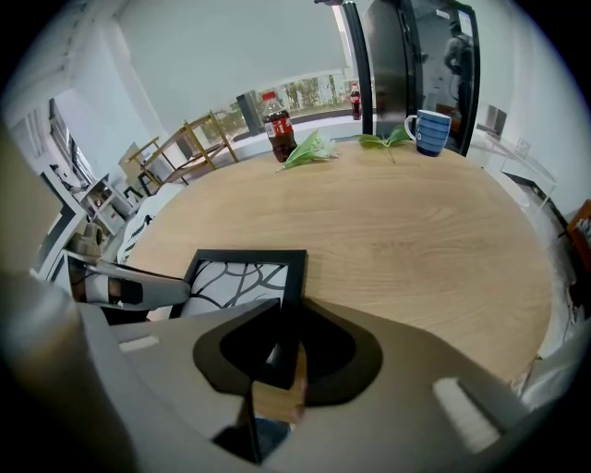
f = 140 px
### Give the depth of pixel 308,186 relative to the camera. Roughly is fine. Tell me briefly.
22 cm, roughly.

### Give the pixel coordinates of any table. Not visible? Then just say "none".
416,231

